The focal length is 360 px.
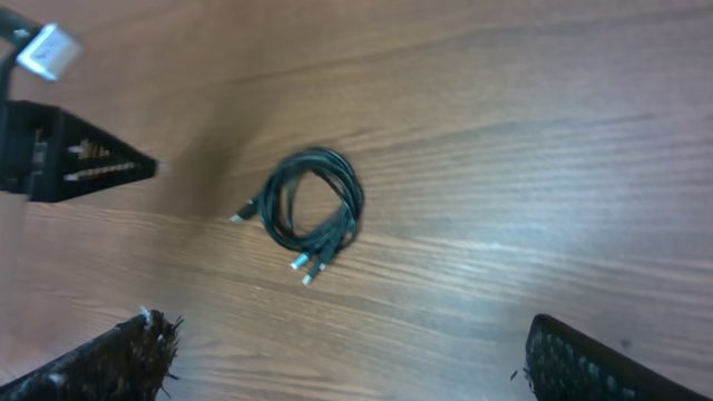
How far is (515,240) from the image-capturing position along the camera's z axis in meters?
0.33

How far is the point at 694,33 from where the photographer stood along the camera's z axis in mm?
293

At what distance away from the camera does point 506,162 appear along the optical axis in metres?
0.35

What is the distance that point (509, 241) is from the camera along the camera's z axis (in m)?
0.34

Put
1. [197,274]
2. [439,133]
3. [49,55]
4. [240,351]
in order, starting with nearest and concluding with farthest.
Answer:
[49,55] < [439,133] < [240,351] < [197,274]

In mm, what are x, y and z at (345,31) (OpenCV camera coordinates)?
(-9, -212, 456)

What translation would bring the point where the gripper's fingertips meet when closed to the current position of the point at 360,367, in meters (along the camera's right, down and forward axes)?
(0.008, 0.146, 0.292)

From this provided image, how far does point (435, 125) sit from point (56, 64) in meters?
0.34

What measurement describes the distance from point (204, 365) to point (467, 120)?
0.46m

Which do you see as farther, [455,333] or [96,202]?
[96,202]

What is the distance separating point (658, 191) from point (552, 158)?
8.2cm

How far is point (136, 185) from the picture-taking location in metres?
0.62

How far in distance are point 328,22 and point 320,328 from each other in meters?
0.38

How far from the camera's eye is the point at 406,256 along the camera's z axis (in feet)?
1.25

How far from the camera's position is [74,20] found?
78.9 cm

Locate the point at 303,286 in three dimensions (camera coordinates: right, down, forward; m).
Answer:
(-0.059, 0.106, 0.434)

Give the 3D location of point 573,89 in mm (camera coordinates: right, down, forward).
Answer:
(201, -100, 328)

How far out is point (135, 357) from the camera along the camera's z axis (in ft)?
0.25

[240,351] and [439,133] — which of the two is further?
[240,351]

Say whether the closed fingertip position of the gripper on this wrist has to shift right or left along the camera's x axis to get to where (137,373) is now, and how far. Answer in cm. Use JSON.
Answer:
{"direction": "left", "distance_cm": 4.7}

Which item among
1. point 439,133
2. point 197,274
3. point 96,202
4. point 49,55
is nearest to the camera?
point 49,55

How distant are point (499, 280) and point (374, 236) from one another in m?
0.13

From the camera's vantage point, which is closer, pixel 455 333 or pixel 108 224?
pixel 455 333

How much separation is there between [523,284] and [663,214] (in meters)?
0.12

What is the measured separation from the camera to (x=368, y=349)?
0.39 metres

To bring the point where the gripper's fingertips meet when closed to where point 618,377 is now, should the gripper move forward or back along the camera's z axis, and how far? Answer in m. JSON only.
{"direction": "back", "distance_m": 0.031}

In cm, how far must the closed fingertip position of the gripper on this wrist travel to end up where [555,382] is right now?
4.9
